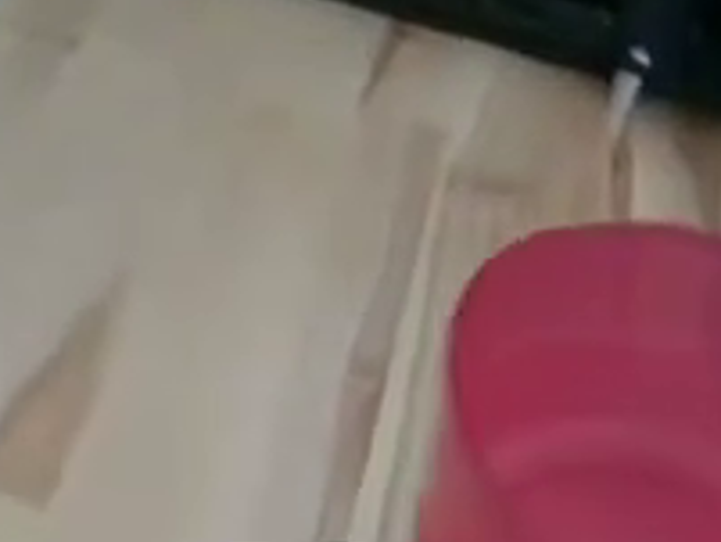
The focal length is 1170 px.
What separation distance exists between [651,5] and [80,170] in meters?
0.321

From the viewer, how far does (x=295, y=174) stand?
51.7 centimetres

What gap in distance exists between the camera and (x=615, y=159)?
1.920ft

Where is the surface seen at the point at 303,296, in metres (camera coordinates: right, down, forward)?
(-0.024, 0.010, 0.461)

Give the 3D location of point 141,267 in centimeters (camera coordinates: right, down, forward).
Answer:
(-8.5, -0.1, 45.1)

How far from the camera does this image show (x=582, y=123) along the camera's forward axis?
1.969 ft

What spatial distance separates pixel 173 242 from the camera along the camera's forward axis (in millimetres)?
466

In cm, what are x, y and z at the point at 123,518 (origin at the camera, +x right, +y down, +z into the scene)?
(-7.6, 7.9, 36.3)

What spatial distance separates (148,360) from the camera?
0.416 metres

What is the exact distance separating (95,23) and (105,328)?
20.4 centimetres

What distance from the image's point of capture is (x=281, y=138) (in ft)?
1.757

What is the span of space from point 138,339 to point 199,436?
0.049 m

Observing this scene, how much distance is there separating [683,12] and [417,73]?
144 mm

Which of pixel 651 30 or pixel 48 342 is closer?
pixel 48 342

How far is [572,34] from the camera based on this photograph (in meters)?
0.630

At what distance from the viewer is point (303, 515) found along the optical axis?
0.382 meters

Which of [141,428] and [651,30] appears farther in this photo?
[651,30]

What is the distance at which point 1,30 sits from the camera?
54.4 cm

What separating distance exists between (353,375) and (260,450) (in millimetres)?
54

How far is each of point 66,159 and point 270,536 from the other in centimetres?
19.8
